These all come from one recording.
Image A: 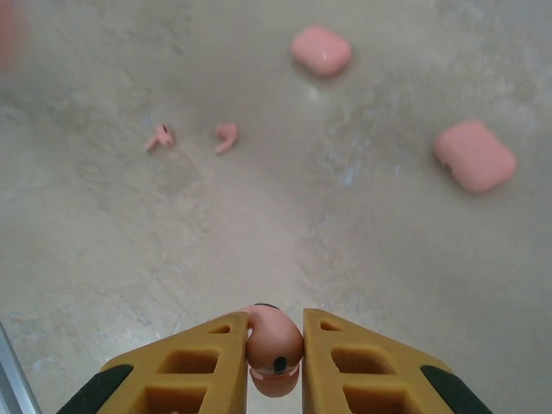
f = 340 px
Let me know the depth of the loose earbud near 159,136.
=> Roughly 33.6 centimeters.
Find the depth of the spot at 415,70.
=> Roughly 33.6 centimeters.
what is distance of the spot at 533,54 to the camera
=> Roughly 32.2 centimeters.
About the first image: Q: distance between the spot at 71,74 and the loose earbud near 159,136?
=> Roughly 18.4 centimeters.
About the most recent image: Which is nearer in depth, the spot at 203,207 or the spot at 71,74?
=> The spot at 203,207.
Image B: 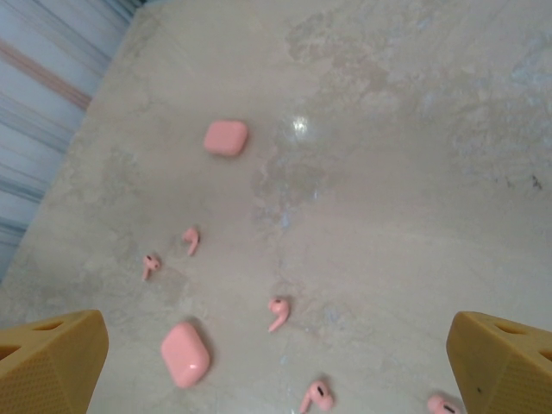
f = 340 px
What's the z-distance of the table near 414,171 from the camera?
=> Roughly 30.8 centimeters.
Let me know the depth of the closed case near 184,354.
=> Roughly 33.7 centimeters.
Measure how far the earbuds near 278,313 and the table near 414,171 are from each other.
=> Roughly 17.9 centimeters.
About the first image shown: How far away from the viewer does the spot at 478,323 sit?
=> Roughly 23.6 centimeters.
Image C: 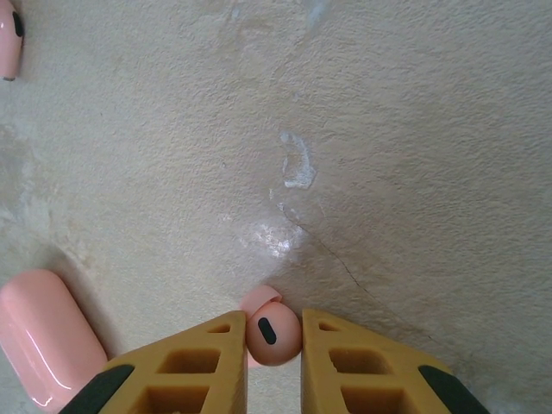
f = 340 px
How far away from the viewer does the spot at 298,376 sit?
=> Roughly 10.1 centimeters.
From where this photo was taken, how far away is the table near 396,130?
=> Roughly 7.4 centimeters.
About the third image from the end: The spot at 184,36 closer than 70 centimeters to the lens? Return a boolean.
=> True
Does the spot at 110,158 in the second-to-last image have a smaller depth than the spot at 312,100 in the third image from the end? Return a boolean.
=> False
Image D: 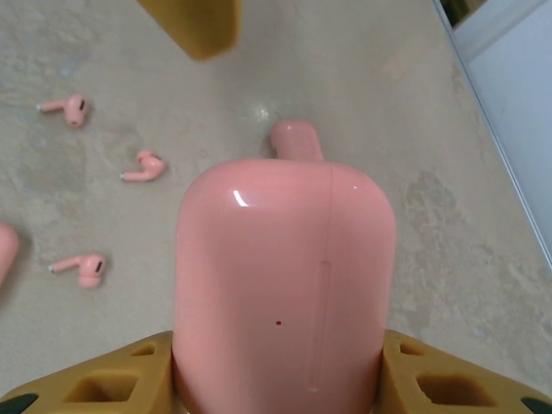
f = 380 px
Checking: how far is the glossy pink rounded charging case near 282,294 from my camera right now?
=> Roughly 7.0 centimeters.
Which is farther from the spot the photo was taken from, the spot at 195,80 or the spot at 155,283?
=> The spot at 195,80.
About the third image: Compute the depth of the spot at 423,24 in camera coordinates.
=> Roughly 6.7 centimeters.
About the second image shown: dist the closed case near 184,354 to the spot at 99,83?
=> Roughly 67.5 centimeters.
